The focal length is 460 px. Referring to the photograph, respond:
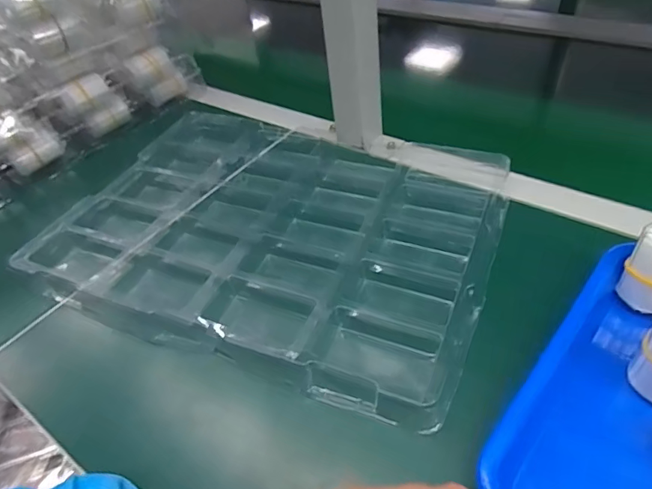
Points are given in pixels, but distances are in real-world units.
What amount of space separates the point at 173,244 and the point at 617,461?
407 millimetres

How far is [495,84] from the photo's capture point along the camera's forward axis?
8.251ft

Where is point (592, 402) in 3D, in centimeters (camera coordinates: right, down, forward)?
(17.6, 10.4, 29.3)

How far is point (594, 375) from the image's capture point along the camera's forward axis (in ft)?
0.988

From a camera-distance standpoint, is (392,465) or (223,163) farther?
(223,163)

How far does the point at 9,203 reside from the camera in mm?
567

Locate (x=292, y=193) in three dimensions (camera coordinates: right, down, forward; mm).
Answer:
(-35, -55, 489)

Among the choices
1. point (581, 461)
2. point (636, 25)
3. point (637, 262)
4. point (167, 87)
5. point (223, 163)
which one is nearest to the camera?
point (581, 461)

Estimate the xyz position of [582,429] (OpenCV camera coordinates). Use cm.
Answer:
(16.6, 12.0, 28.7)

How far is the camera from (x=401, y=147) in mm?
531

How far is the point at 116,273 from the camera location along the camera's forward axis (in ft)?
1.447

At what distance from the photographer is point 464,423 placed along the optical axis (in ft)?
0.986

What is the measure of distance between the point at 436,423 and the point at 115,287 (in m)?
0.310

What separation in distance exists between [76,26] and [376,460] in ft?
1.932

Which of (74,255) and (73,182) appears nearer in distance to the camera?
(74,255)

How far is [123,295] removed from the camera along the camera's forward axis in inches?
16.81

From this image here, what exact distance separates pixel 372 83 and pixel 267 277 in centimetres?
24.6

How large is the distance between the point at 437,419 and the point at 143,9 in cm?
58.5

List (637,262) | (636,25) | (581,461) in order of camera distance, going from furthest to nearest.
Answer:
(636,25), (637,262), (581,461)

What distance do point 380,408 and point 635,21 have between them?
51.31 inches

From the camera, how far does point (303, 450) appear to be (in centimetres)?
30.8

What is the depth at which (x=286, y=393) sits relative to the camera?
0.330 meters

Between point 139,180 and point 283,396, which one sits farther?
point 139,180
